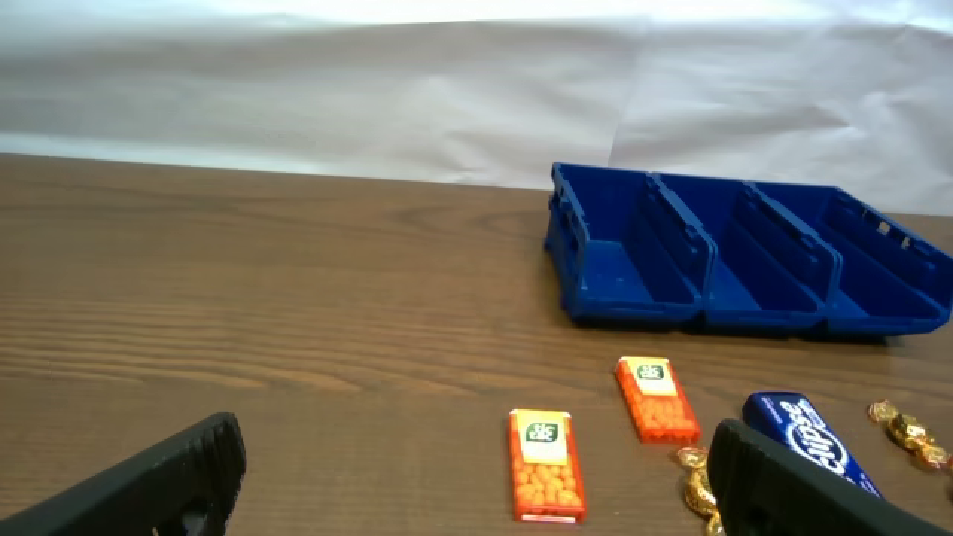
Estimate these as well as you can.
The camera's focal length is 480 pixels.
Operator: Is the tool tip left of the end orange box at pixel (x=666, y=423)?
Robot: yes
Operator: Is the tool tip left of the gold candy at pixel (x=693, y=456)?
Robot: yes
Operator: Is the tool tip left of the blue pack at pixel (x=779, y=414)?
Robot: yes
